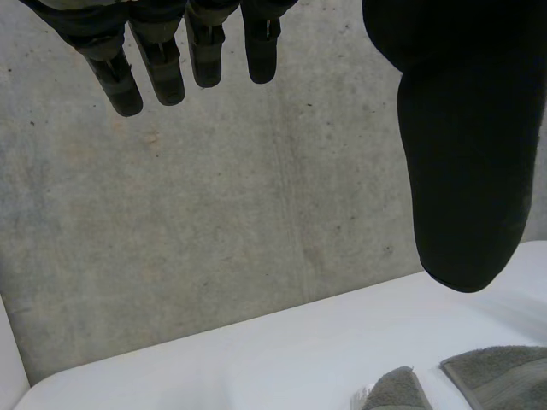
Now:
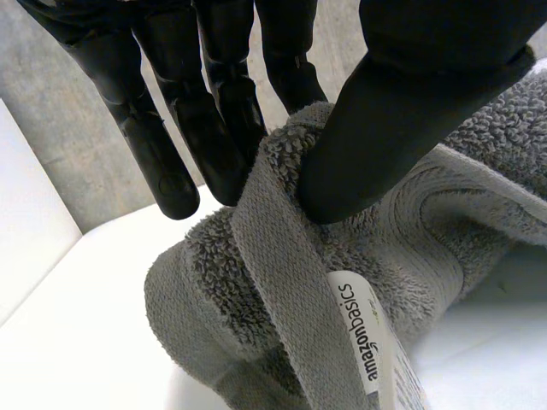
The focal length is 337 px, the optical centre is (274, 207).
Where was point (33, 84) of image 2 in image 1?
[22, 244]
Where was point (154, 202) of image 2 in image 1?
[109, 356]
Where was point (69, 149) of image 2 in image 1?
[39, 300]
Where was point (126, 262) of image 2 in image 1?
out of view
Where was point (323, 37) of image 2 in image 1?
[287, 226]
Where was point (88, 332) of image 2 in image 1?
out of view
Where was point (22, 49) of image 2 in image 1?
[21, 215]
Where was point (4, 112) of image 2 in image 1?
out of view
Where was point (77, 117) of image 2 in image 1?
[54, 274]
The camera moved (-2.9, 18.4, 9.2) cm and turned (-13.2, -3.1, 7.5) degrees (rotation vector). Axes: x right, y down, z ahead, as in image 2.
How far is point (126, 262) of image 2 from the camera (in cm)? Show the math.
Same point in image 1: out of view, so can't triangulate
Depth: about 45.0 cm
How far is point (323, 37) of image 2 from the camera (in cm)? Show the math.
Same point in image 1: (287, 226)
Lens distortion: small
Corrected for the turn = (287, 226) rotated by (13.2, 3.1, -7.5) degrees = (303, 145)
Disparity in y = 145 - 37 = 108 px
Pixels from centre = 145 - 207 = -62 px
Depth = (focal length * move down - pixels from centre * move ahead) / disparity = (337 * 18.4 - (-62) * 9.2) / 108 = (6200.8 - (-570.4)) / 108 = 6771.2 / 108 = 62.7 cm
